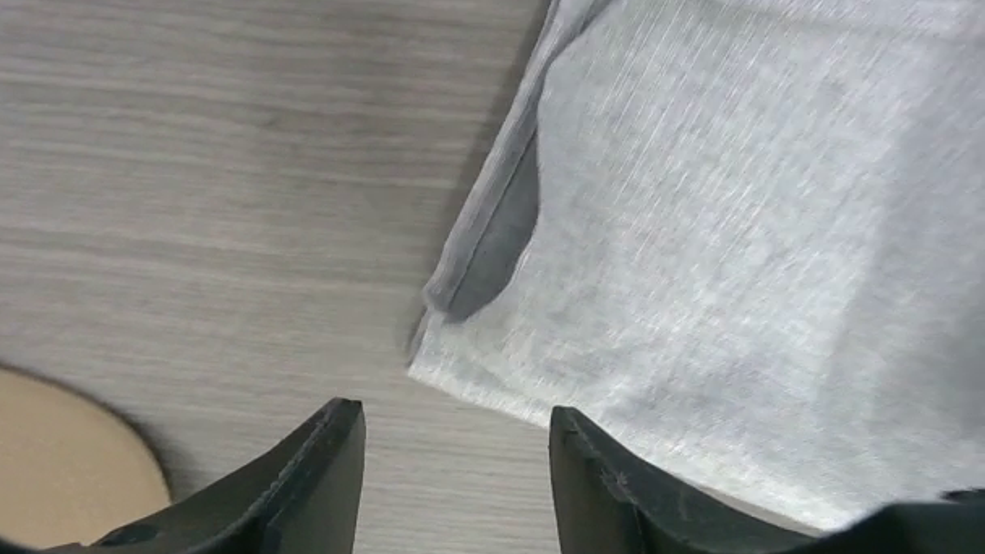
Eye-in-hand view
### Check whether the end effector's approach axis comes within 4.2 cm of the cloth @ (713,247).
No

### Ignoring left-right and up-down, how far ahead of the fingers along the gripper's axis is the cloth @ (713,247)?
About 71 mm

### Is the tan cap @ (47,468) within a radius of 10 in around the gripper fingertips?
Yes

